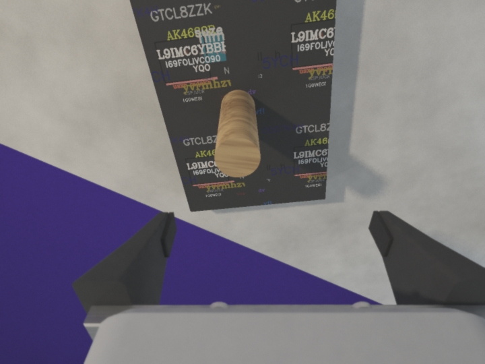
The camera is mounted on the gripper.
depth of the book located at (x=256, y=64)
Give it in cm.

Looks like 22.2 centimeters.

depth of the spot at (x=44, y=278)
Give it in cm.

Looks like 185.9 centimeters.

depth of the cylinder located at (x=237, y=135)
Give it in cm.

Looks like 16.9 centimeters.

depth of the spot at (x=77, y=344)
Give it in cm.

Looks like 233.3 centimeters.

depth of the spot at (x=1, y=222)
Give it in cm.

Looks like 158.5 centimeters.

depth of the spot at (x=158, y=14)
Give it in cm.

Looks like 20.3 centimeters.

